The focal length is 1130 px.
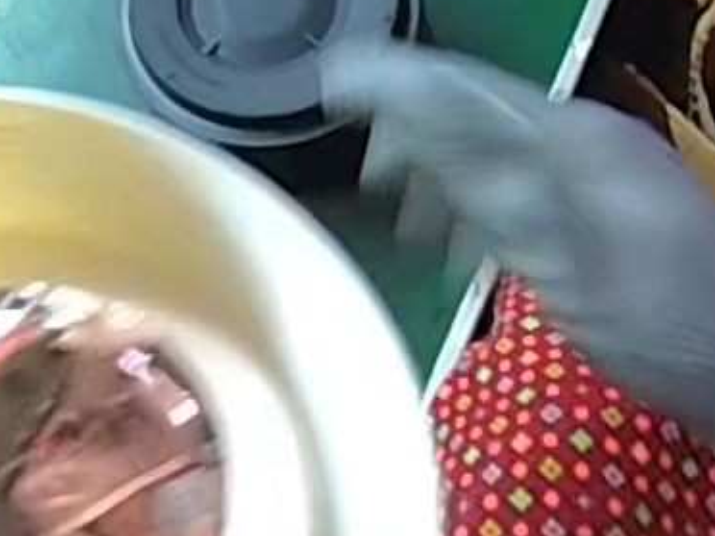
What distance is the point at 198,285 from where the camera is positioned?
10.49 inches

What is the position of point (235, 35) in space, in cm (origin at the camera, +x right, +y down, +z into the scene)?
(-5.7, -10.9, 51.5)

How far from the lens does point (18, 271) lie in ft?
0.818

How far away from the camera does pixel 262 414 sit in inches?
10.31

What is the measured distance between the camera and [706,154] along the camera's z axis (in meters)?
0.647

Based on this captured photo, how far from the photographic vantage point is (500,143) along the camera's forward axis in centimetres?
28.3

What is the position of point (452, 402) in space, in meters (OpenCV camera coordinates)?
(0.040, 0.056, 0.502)

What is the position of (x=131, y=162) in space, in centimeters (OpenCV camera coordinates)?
(-5.2, -2.5, 25.7)

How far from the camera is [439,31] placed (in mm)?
597

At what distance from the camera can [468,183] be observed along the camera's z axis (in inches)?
11.19

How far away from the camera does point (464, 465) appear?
0.466 m

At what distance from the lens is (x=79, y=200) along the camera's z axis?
254 millimetres
